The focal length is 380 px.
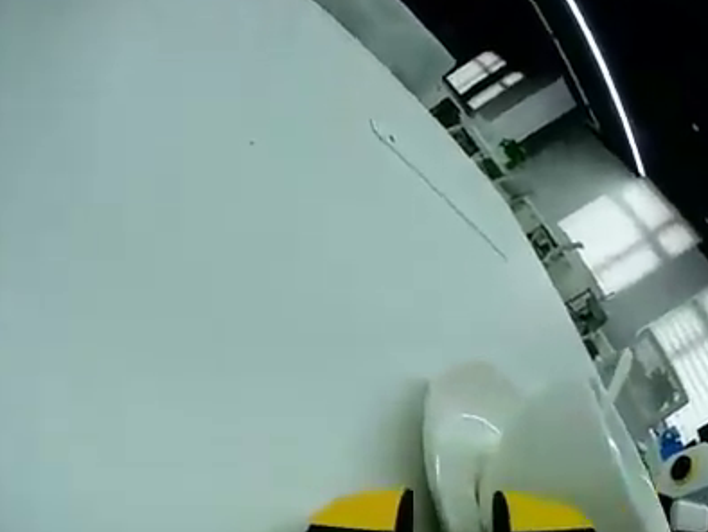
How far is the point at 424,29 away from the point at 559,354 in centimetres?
91.9

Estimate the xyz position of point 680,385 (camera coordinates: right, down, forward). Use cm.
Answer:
(149.5, 52.3, 121.4)

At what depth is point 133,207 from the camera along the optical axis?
0.11 m

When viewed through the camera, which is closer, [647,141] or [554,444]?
[554,444]

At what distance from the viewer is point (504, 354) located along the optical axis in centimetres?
29.1

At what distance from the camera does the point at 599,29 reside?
9.095ft

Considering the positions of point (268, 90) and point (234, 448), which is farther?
point (268, 90)

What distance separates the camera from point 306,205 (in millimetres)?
200

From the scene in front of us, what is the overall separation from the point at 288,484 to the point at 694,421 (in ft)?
16.18

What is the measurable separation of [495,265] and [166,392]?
0.44 metres

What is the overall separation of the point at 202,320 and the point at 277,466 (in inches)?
1.93

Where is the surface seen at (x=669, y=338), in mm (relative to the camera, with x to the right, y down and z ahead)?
(3803, 790, 3392)

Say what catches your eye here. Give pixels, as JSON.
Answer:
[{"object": "saucer", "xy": [457, 462]}]

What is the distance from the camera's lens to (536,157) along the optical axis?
19.672 feet

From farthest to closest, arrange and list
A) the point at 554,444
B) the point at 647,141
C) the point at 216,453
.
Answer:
the point at 647,141 → the point at 554,444 → the point at 216,453

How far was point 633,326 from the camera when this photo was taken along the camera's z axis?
381.7 centimetres

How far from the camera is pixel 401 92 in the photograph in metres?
0.79

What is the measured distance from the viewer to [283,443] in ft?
0.34
